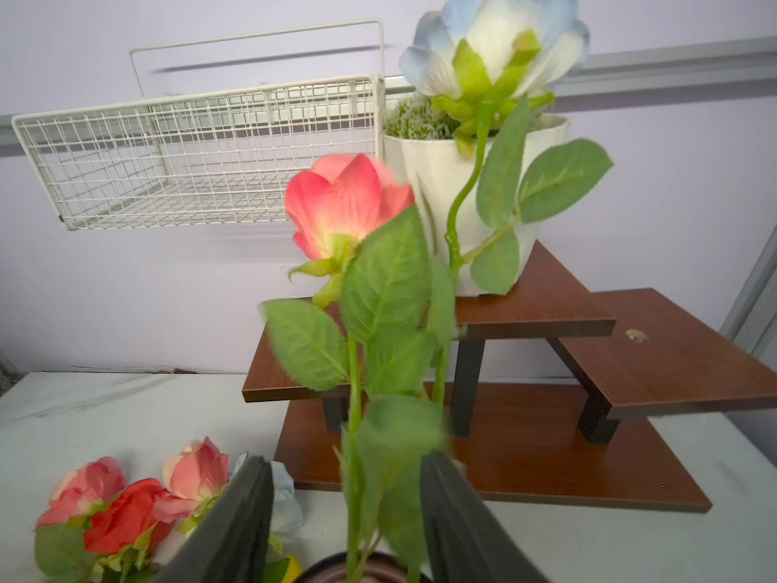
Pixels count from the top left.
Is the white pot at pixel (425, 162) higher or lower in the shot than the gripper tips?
higher
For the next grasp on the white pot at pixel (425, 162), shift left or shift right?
right
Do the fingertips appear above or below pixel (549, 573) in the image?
above
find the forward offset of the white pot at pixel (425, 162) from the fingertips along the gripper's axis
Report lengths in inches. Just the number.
7.0
